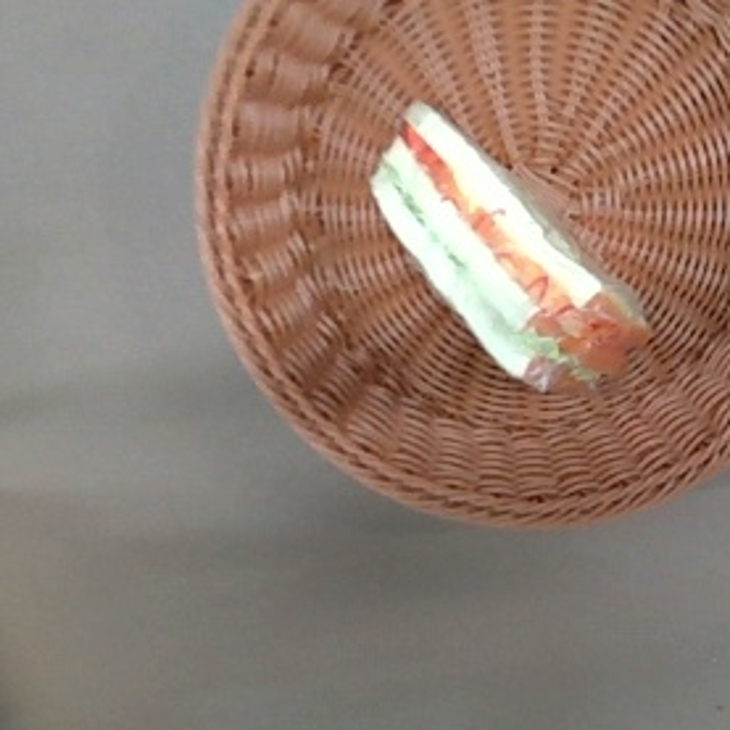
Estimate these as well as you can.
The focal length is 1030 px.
**Suppose the image is mirrored across its horizontal midline. Is the sandwich then right or left of centre?**
Right

**Suppose a fan blew on the sandwich from the side that faces away from the centre of the picture. Which way would it get pushed, left or right?**
Left

